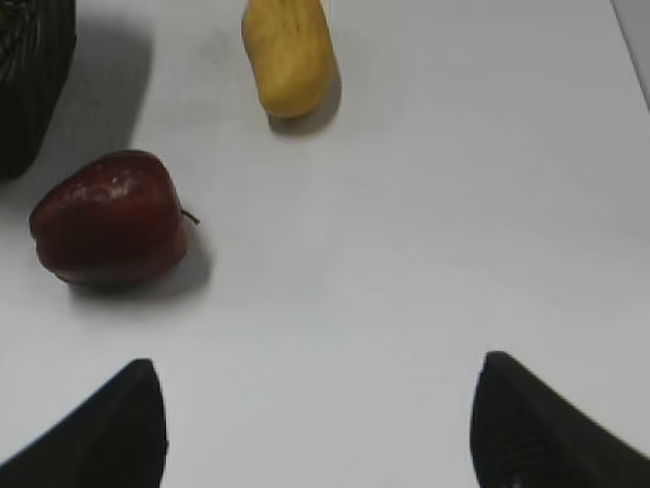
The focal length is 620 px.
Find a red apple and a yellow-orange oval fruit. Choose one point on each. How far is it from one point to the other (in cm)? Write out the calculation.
Red apple: at (111, 218), depth ≈ 30.8 cm
Yellow-orange oval fruit: at (288, 54), depth ≈ 39.0 cm
Difference in the image plane ≈ 13.8 cm
Depth difference = 39.0 - 30.8 = 8.2 cm
Total distance = √(difference in the image plane² + depth difference²) = √(13.8² + 8.2²) = 16.1 cm
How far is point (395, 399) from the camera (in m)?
0.328
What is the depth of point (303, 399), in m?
0.325
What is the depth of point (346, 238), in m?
0.378
